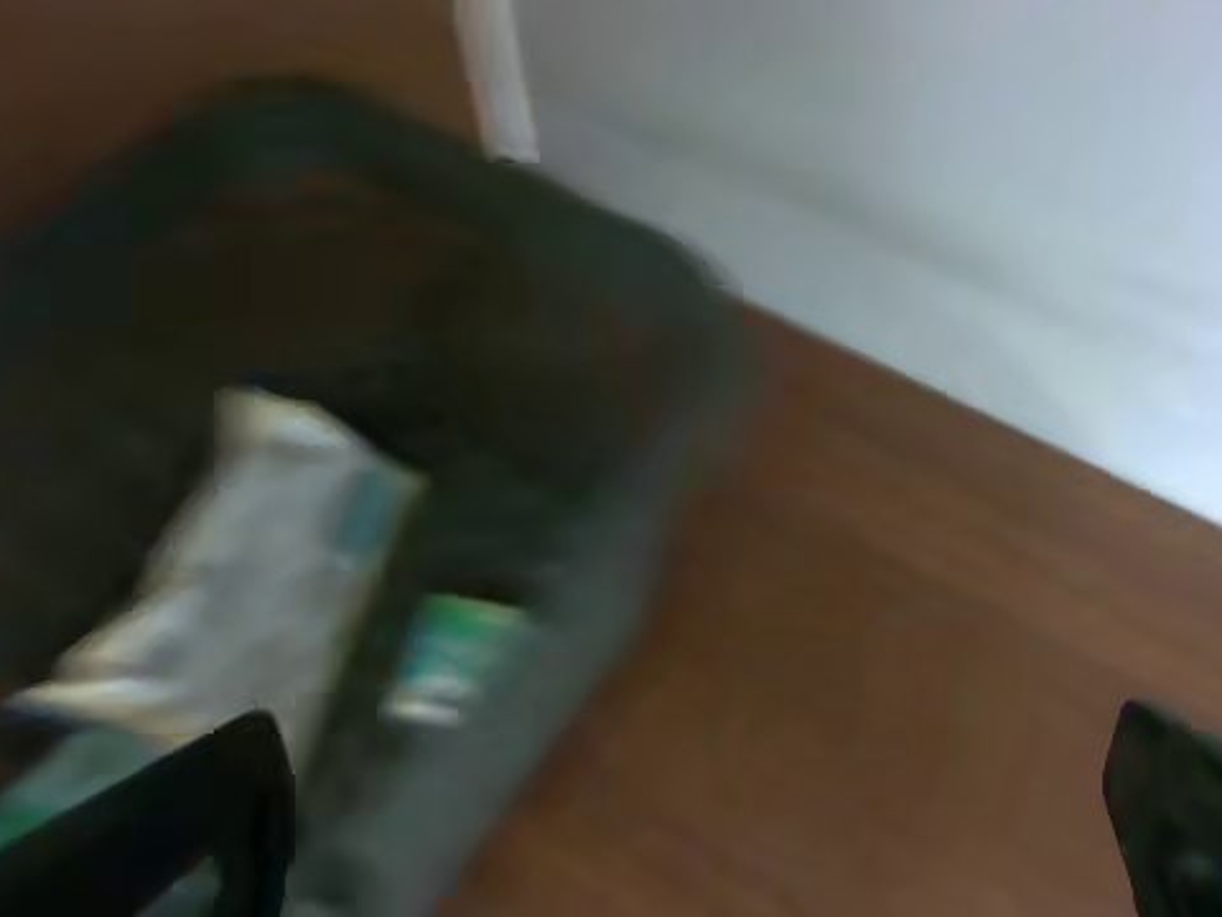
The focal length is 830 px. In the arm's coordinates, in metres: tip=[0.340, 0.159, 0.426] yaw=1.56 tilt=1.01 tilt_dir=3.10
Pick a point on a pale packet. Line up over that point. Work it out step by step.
Pale packet: pixel (245, 574)
Where the gripper would land: below the image
Offset right in the image ≈ -0.242 m
Offset up in the image ≈ 0.163 m
Image right, in the arm's axes = (cos(yaw), sin(yaw)) = (cos(1.56), sin(1.56)) = (0.011, 1.000)
Image up, in the arm's axes = (-sin(yaw), cos(yaw)) = (-1.000, 0.011)
Move = offset right × image right + offset up × image up = -0.242 × (0.011, 1.000) + 0.163 × (-1.000, 0.011) = (-0.166, -0.240) m
Target = tip + move = (0.340, 0.159) + (-0.166, -0.240) = (0.174, -0.081) m
Distance to move = √((-0.166)² + (-0.240)²) = 0.292 m
Lined up already (within 0.02 m)? 0.292 ≥ 0.02, so no
